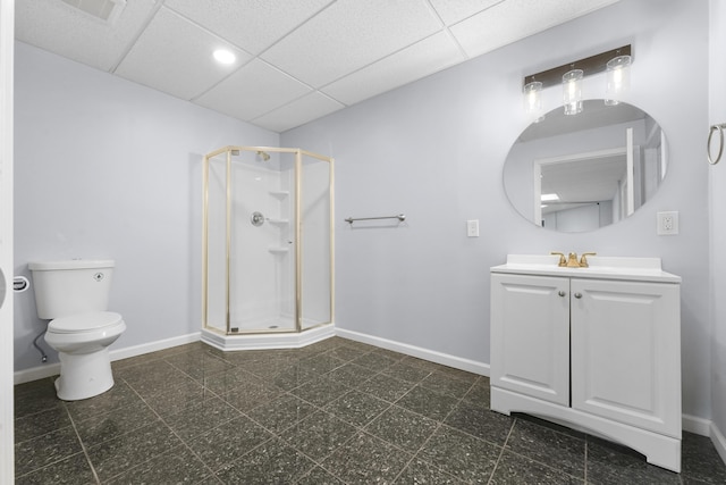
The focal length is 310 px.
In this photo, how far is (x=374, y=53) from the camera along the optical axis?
86.0 inches

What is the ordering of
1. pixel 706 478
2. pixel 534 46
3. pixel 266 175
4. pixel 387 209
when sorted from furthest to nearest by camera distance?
pixel 266 175
pixel 387 209
pixel 534 46
pixel 706 478

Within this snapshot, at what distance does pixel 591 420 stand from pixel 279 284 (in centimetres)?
269

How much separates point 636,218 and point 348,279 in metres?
2.16

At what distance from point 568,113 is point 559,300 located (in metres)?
1.15

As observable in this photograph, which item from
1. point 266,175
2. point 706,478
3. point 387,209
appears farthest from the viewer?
point 266,175

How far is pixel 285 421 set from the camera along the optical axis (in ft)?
5.26

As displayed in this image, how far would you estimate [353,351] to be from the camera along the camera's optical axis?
2637mm

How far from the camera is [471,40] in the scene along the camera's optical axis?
2.03 meters

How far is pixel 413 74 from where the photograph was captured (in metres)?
2.44

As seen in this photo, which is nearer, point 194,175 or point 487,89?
point 487,89

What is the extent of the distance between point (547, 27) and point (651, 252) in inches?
58.0

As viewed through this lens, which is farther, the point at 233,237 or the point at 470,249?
the point at 233,237

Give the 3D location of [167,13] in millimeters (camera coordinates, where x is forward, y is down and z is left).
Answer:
(1813, -1356, 1158)

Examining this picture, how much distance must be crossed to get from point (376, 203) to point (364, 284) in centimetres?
76

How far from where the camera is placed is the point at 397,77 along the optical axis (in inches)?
98.0

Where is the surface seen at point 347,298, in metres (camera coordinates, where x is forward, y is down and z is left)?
(3.00, 0.54, 0.15)

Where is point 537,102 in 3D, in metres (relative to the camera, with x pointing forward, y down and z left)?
(1.95, -0.89, -1.11)

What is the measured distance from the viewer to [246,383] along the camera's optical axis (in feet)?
6.69

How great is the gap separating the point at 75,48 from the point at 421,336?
10.7 ft

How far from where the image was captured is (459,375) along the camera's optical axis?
2.18 metres

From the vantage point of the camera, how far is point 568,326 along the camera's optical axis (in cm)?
152

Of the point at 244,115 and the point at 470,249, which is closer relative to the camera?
the point at 470,249
